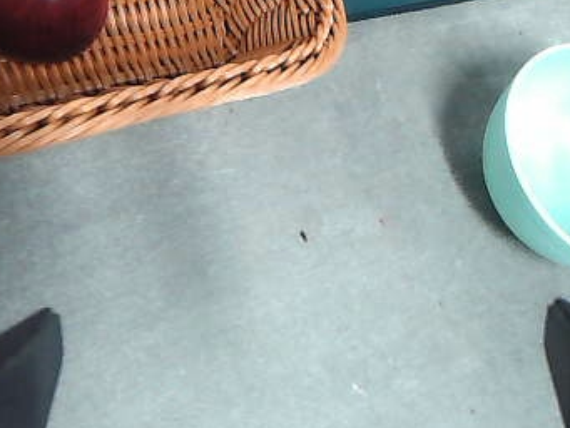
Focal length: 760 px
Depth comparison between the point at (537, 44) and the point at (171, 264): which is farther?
The point at (537, 44).
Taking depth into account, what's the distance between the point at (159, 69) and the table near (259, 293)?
11.5cm.
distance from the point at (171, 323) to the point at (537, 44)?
28.0cm.
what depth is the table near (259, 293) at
34.9cm.
